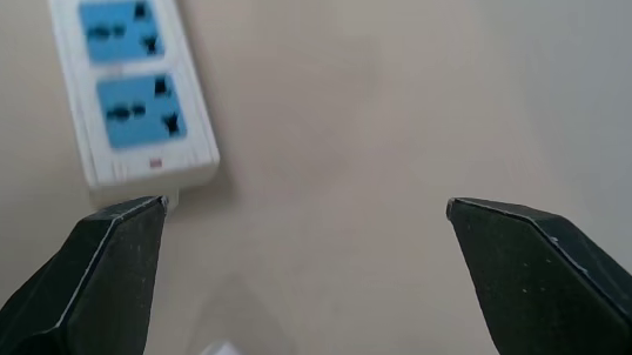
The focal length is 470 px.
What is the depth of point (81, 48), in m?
0.197
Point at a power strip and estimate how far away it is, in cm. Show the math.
Location: (145, 138)
Edge pixels: (58, 48), (180, 20)
Apparent size = √((180 - 58)² + (48 - 20)²) = 125 px
Real size ≈ 5.5 cm
Depth = focal length × real size / apparent size = 470 × 5.5 / 125 = 20.7 cm
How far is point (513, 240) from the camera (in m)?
0.079
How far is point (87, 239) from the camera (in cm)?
7.1
